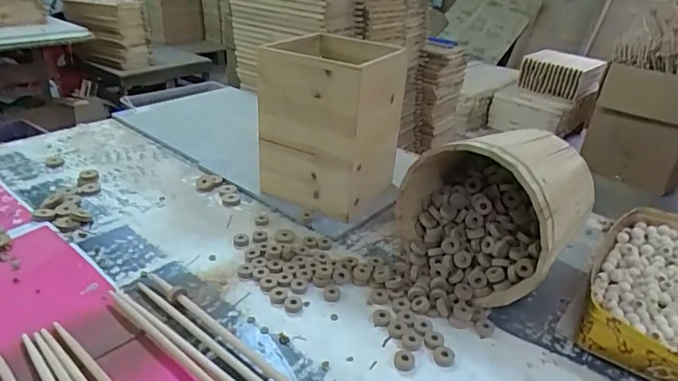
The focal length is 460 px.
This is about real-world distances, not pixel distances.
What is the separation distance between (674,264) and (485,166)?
0.32 meters

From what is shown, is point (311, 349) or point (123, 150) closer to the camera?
point (311, 349)

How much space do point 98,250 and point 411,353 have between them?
506 mm

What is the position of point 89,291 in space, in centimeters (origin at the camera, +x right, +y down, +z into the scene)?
(-34.7, 14.1, 64.4)

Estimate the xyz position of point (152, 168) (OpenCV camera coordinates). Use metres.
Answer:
(-0.405, -0.047, 1.008)

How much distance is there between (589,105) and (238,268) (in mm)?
2332

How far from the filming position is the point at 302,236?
791mm

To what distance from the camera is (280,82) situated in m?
0.80

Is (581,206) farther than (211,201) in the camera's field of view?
No

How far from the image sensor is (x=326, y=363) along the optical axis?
1.839ft

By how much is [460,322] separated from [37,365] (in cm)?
51.5

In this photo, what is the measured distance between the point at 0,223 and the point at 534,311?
859mm

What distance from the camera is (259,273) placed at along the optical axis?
695 mm

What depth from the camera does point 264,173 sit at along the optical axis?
88.5 centimetres

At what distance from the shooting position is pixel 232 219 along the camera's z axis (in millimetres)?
839

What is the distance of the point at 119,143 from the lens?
43.51 inches

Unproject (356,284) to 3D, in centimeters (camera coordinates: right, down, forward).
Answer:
(2.6, 14.0, 69.2)

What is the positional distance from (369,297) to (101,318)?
1.180ft

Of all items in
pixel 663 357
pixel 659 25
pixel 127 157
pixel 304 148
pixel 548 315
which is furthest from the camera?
pixel 659 25

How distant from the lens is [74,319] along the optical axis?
597 millimetres

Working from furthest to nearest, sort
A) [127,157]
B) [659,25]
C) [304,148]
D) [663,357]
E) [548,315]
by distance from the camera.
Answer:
[659,25]
[127,157]
[304,148]
[548,315]
[663,357]

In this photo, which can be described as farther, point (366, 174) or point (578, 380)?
point (366, 174)

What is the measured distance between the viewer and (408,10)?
1.54 meters
